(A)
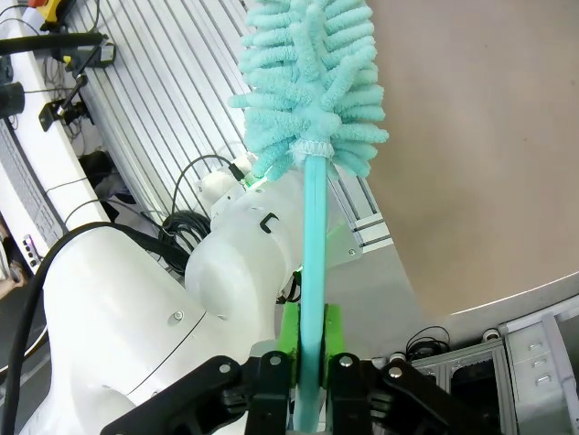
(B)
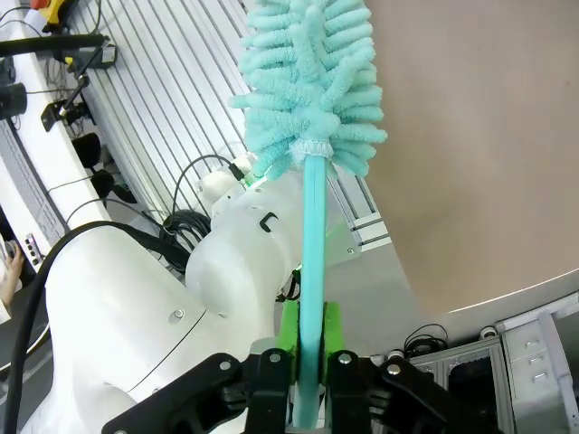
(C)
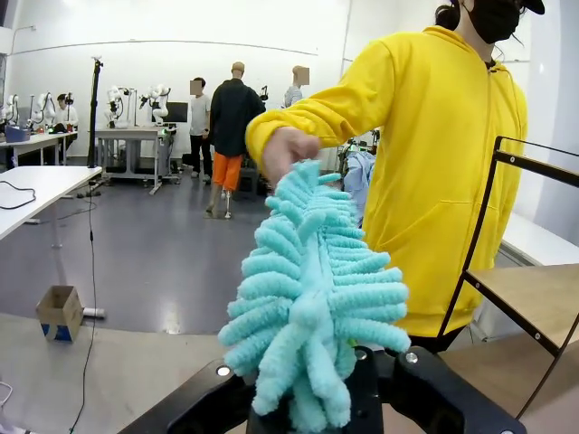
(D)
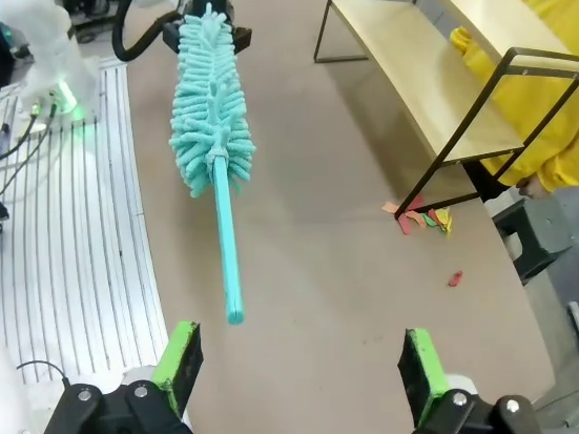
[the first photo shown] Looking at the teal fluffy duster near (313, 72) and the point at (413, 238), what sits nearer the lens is the teal fluffy duster near (313, 72).
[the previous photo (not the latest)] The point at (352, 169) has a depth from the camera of 95.3 inches.
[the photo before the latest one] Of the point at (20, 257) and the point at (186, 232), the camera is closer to the point at (20, 257).
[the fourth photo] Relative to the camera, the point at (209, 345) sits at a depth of 19.4 inches.
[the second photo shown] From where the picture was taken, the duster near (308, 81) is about 5.2 inches away.
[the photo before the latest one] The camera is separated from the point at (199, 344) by 68.5 inches.
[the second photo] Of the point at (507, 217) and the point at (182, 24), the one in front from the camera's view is the point at (507, 217).
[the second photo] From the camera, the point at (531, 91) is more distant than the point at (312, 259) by 4.0 inches.
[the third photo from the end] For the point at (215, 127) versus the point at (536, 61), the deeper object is the point at (215, 127).
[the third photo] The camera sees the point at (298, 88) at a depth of 121.5 inches.
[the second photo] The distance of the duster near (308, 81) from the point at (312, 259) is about 3.0 inches.
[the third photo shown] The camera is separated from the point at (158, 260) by 102.1 inches.
